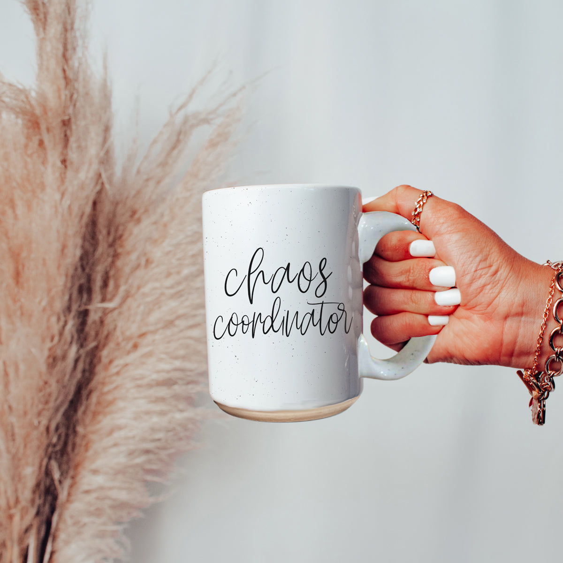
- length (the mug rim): 7.4 cm
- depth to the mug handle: 42.5 cm
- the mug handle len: 8.9 cm
